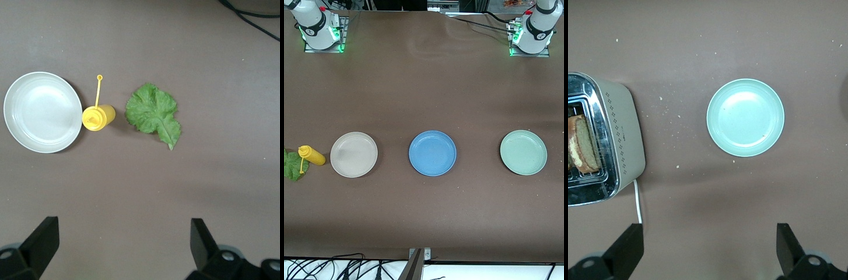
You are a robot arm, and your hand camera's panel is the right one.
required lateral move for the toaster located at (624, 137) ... left
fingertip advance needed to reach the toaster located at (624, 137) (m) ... 0.317
